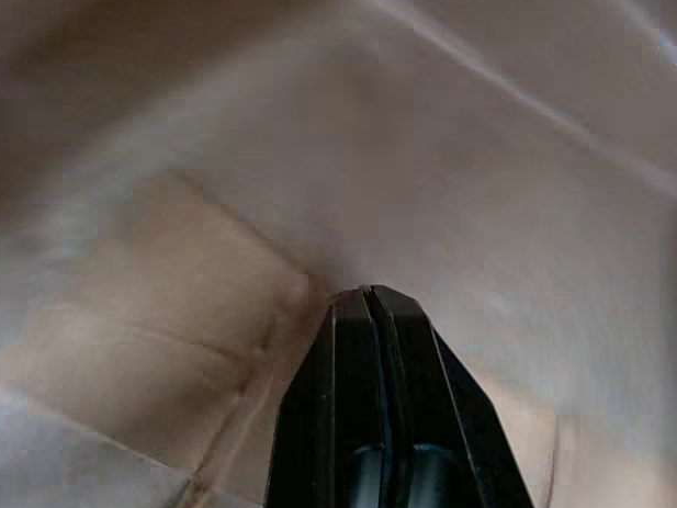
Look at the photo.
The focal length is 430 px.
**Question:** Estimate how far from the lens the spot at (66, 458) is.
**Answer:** about 3.0 inches

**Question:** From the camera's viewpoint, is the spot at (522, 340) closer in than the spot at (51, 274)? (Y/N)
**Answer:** N

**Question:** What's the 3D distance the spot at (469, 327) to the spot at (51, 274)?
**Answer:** about 3.7 inches

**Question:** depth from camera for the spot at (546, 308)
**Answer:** about 4.6 inches

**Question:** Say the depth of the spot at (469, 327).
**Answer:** about 4.3 inches

